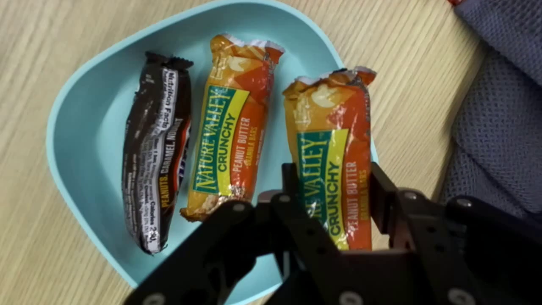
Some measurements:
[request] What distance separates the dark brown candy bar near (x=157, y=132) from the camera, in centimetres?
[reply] 17.4 cm
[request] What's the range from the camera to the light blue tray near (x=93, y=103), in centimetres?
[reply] 18.9 cm
